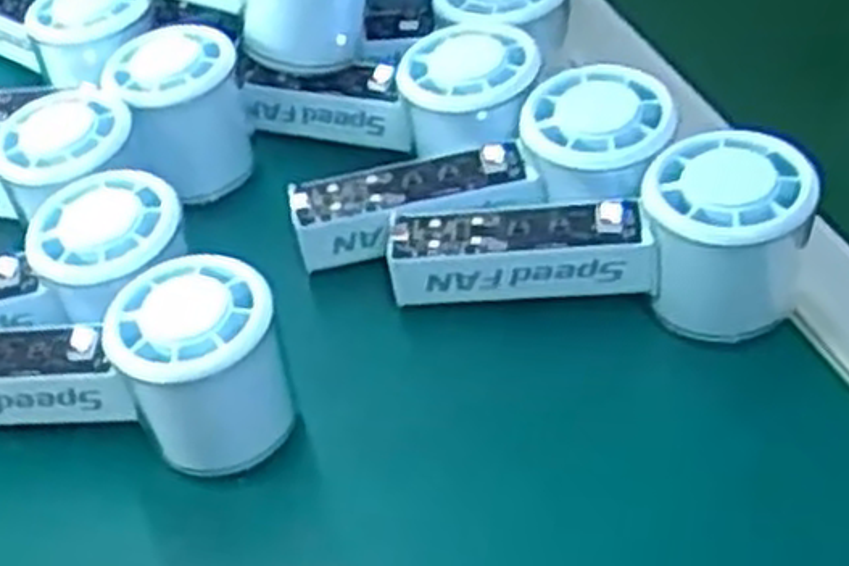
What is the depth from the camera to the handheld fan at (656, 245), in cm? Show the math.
Edge pixels: (393, 223), (801, 270)
Real size across the view ~ 15.3 cm
Size in the image = sqrt((801 - 393)**2 + (270 - 223)**2) = 411 px
Focal length ~ 1150 px
Depth = focal length * real size / size in the image = 1150 * 15.3 / 411 = 42.8 cm
